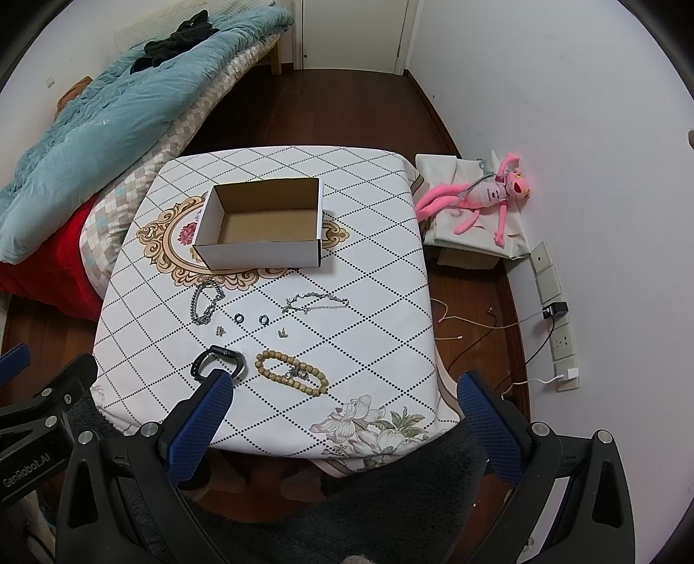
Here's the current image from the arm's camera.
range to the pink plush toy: 74.5 cm
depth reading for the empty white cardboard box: 41.6 cm
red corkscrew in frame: no
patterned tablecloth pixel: (382, 278)
